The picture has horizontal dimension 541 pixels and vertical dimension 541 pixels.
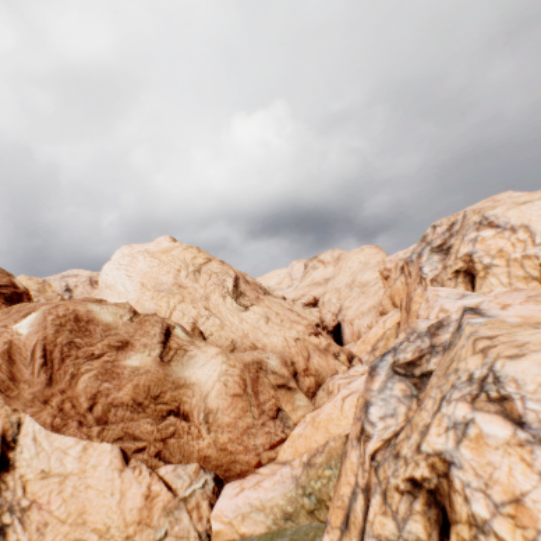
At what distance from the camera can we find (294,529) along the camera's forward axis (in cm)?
1909

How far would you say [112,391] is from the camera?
23.3 metres

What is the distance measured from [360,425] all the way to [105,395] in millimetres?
15647

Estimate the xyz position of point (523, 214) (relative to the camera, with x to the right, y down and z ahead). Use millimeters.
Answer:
(16532, -3572, 30866)

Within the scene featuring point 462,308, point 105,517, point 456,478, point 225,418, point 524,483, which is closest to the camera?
point 524,483

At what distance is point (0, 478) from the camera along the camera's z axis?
19471 millimetres

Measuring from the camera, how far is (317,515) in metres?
19.2

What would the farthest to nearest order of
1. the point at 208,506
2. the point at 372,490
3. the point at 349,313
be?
1. the point at 349,313
2. the point at 208,506
3. the point at 372,490

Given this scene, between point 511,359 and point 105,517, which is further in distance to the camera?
point 105,517

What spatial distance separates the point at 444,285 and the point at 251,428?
720 inches

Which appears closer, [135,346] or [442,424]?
[442,424]

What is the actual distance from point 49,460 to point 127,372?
5720 mm

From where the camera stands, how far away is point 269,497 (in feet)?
67.2

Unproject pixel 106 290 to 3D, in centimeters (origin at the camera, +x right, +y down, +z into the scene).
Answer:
(-1373, 180, 3629)

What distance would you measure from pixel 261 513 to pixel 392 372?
11.4m

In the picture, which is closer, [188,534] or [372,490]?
[372,490]

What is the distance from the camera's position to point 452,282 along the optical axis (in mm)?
33257

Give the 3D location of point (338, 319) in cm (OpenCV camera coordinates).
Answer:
(1031, 796, 6996)

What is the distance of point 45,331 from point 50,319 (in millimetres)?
712

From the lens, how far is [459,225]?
38482 mm

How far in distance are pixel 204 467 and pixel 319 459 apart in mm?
7374

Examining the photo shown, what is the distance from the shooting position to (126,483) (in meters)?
20.7

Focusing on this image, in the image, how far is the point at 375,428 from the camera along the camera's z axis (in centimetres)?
1245
